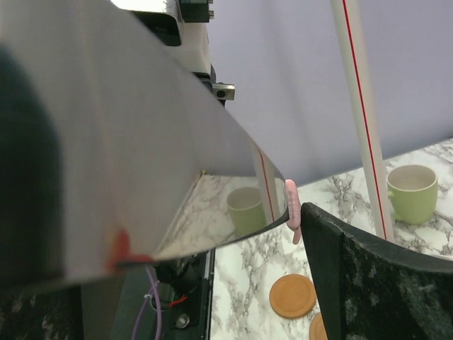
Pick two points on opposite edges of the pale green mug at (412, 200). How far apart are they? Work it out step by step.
Physical size ≈ 11.7 cm
Edges: (412, 165), (412, 224)
Apparent size = 224 - 165 = 59 px
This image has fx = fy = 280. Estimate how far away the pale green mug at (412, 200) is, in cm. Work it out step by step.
Depth = focal length × physical size / apparent size = 280 × 11.7 / 59 = 55.5 cm
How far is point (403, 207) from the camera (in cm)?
52.8
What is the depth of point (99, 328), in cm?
10.1
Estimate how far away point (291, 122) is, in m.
0.732
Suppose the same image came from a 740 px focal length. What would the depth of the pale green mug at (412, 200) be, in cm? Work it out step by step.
Depth = focal length × physical size / apparent size = 740 × 11.7 / 59 = 146.7 cm
